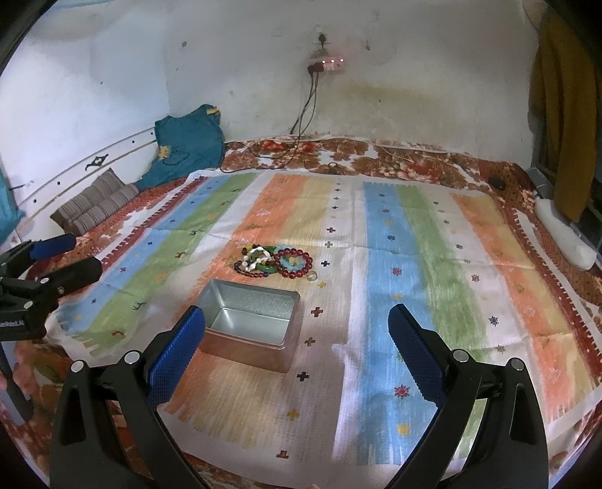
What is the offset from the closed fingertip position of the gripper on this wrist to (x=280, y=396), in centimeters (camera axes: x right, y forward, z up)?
(-2.5, 11.3, -15.0)

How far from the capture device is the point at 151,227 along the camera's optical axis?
0.59m

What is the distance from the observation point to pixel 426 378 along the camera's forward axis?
68 millimetres

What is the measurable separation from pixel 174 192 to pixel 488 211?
3.844 feet

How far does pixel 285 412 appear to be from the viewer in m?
0.22

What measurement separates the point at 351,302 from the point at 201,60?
1419 mm

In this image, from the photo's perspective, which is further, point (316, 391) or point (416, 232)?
point (416, 232)

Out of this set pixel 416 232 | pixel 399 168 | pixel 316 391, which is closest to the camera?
pixel 316 391

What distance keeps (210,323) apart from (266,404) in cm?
15.6

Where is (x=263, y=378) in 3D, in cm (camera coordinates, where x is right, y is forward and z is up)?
(-4.9, 26.7, -17.4)

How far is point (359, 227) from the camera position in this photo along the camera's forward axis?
543 mm

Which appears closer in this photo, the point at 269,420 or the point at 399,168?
the point at 269,420

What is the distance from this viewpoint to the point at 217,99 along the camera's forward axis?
1.04 meters

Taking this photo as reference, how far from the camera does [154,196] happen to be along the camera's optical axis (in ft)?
2.57

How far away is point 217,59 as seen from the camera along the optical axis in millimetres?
888

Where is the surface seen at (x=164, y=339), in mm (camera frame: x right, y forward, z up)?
(-55, 77, -38)

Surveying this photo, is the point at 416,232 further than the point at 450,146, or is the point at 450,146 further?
the point at 450,146

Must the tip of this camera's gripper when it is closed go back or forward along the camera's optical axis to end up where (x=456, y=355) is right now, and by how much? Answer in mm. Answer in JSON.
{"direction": "back", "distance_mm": 66}

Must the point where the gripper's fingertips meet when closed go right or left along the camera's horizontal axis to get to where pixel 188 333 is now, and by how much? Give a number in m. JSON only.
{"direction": "left", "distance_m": 0.051}

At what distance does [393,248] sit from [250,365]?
0.37 meters

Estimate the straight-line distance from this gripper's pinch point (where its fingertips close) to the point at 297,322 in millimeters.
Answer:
186

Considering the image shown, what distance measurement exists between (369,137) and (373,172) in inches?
11.07

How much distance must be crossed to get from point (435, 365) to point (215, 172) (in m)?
1.01

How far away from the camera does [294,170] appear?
88.4 cm

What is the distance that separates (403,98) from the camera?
0.82 m

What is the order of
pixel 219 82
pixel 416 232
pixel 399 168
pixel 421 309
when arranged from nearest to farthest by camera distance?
pixel 421 309 → pixel 416 232 → pixel 399 168 → pixel 219 82

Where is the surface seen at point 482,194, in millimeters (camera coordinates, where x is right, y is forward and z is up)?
(713, 682, 203)
